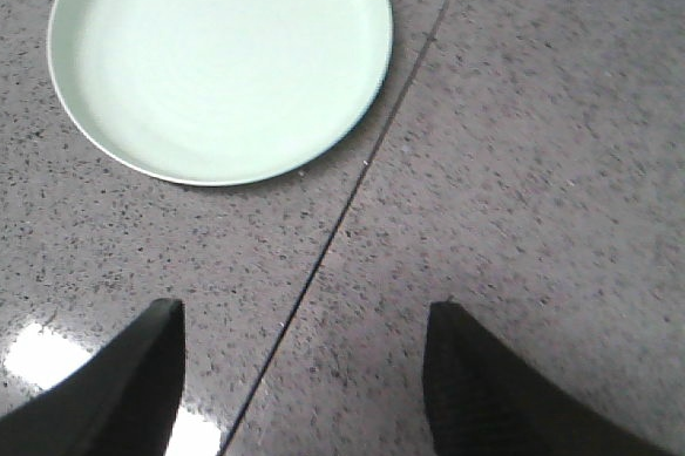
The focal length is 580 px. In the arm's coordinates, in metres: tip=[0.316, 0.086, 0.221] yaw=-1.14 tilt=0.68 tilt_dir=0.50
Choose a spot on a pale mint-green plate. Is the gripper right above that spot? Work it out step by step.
Pale mint-green plate: pixel (217, 59)
Spot straight below the gripper: (319, 364)
Gap right in the image ~ -0.059 m
Gap up in the image ~ 0.168 m
Image right, in the arm's axes = (cos(yaw), sin(yaw)) = (cos(-1.14), sin(-1.14)) = (0.418, -0.909)
Image up, in the arm's axes = (-sin(yaw), cos(yaw)) = (0.909, 0.418)
Move = gap right * image right + gap up * image up = -0.059 * (0.418, -0.909) + 0.168 * (0.909, 0.418) = (0.128, 0.124) m
Target = tip + move = (0.316, 0.086) + (0.128, 0.124) = (0.444, 0.210) m
Length of the move = sqrt(0.128**2 + 0.124**2) = 0.178 m
Lined up (within 0.02 m)? 0.178 >= 0.02, so no
